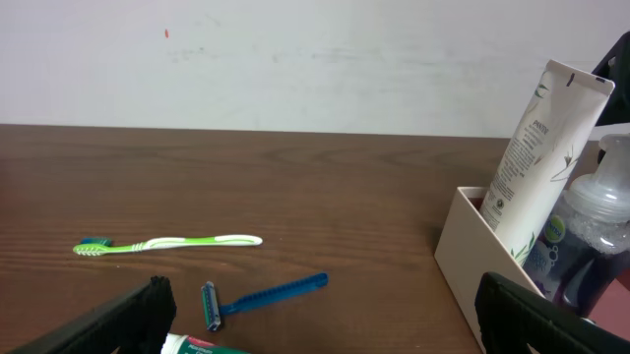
Input: Which way should I slide the picture under the crop box to centre the toothbrush located at (x=96, y=249), left or right?
Options: left | right
Output: right
Input: In a mirror-image copy of this photo, is the toothbrush located at (x=96, y=249) to the right or left of the blue razor located at (x=296, y=288)?
Options: right | left
Output: right
